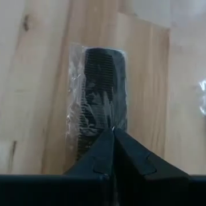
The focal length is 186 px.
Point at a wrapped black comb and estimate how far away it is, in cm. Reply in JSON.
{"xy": [99, 98], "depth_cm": 10.6}
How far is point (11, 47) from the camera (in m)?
0.10
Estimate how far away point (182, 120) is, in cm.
11.7
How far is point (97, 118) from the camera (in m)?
0.10
